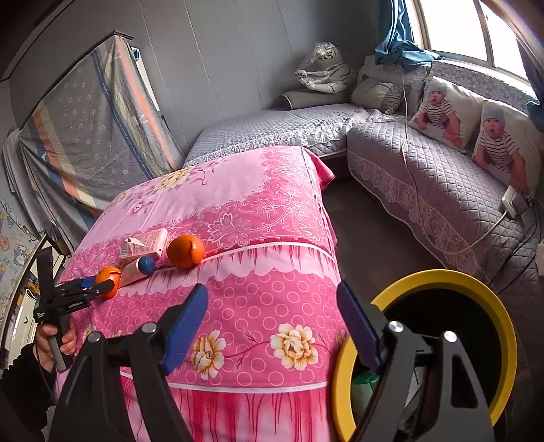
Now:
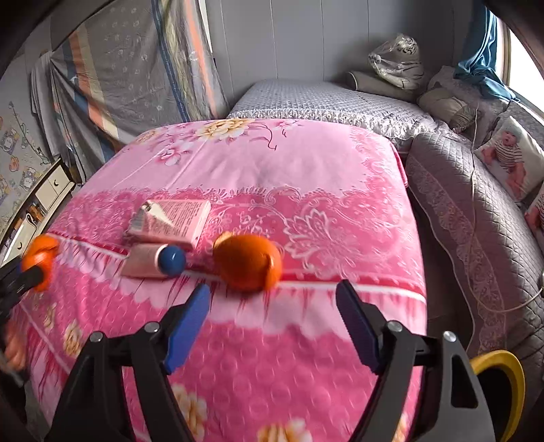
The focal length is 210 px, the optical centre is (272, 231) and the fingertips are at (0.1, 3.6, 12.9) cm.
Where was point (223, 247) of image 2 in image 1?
[169, 246]
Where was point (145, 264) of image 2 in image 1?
[131, 273]
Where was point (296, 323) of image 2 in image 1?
[213, 276]
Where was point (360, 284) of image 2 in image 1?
[250, 245]
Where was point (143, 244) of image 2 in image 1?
[130, 263]
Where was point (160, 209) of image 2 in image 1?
[137, 239]
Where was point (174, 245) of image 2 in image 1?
[147, 255]
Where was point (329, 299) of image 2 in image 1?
[231, 258]
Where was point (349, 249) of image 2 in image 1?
[244, 228]
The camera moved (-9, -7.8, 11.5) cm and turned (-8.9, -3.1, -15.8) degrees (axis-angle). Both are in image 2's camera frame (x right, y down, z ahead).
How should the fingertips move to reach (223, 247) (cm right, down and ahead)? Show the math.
In image 1: (169, 246)
Lens distortion: small
Corrected for the turn = (169, 246) rotated by (8.9, 3.1, 15.8) degrees = (186, 187)
Disparity in y = 187 − 247 = -60 px
Pixels from centre = 187 − 231 = -44 px
Depth = (focal length × move down − pixels from centre × move ahead) ÷ disparity = (210 × (-7.8) − (-44) × 11.5) ÷ (-60) = (-1638 − (-506)) ÷ (-60) = -1132 ÷ (-60) = 18.9 cm
Right of the camera = (x − centre x) × depth ÷ focal length = (223 − 272) × 18.9 ÷ 210 = -4.4 cm
Down from the camera = (y − centre y) × depth ÷ focal length = (247 − 231) × 18.9 ÷ 210 = 1.4 cm
Offset = (right, down, depth) − fingertips = (-4.4, 1.4, 18.9) − (0.1, 3.6, 12.9) = (-4.5, -2.2, 6.0) cm
Between the fingers? no
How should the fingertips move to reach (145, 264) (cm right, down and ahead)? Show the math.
In image 1: (131, 273)
Lens distortion: too large to triangulate
Depth by eye ≈ 19.1 cm
Right of the camera ≈ -13.5 cm
Down from the camera ≈ 3.6 cm
Offset = (right, down, depth) − fingertips = (-13.5, 3.6, 19.1) − (0.1, 3.6, 12.9) = (-13.6, 0.0, 6.2) cm
Between the fingers? no
